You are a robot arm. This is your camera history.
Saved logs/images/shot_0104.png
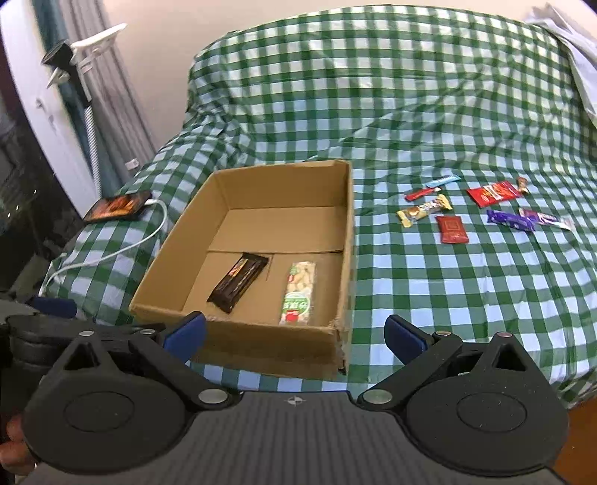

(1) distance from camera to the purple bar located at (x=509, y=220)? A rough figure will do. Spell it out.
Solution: four hundred forty-seven millimetres
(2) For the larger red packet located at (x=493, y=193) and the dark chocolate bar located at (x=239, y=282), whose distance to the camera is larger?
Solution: the larger red packet
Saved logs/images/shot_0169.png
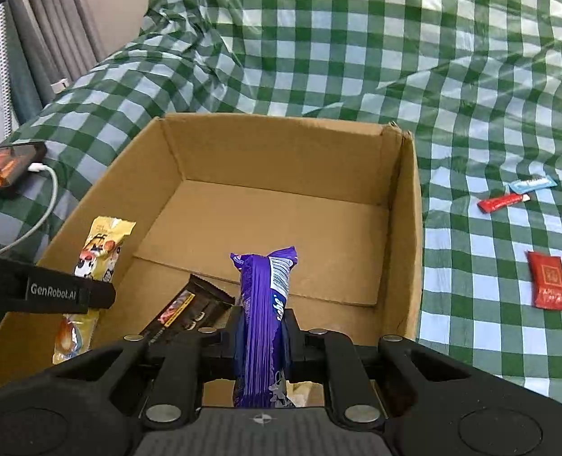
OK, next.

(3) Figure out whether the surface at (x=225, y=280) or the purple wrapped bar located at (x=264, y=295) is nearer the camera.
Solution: the purple wrapped bar located at (x=264, y=295)
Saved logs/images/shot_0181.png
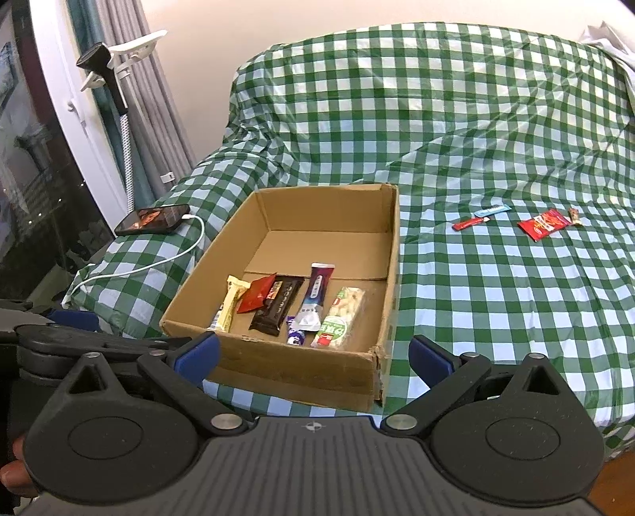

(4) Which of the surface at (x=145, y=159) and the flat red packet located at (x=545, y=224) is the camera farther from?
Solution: the surface at (x=145, y=159)
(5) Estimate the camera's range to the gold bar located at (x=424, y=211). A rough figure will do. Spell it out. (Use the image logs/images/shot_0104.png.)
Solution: five hundred sixteen millimetres
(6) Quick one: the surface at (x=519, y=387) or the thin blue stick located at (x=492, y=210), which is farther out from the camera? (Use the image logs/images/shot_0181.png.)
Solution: the thin blue stick located at (x=492, y=210)
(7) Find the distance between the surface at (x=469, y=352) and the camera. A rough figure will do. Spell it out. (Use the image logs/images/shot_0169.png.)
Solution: two hundred seventy-two millimetres
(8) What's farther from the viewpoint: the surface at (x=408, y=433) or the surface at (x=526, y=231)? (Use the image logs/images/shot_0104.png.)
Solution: the surface at (x=526, y=231)
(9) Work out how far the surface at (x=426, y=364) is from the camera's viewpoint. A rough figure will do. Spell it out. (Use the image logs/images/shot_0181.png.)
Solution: one hundred eleven millimetres
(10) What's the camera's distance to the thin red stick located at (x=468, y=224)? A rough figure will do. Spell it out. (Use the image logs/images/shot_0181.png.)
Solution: five hundred sixty-two millimetres
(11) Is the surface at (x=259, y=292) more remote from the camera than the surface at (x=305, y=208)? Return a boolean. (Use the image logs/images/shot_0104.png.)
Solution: false
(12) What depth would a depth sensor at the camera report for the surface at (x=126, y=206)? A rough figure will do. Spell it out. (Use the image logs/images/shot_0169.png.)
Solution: three hundred thirty-three millimetres
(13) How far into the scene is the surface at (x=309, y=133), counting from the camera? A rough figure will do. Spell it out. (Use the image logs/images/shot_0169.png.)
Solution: three hundred thirty-one millimetres
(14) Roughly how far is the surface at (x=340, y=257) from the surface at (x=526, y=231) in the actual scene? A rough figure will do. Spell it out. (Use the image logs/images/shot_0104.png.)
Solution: four hundred five millimetres
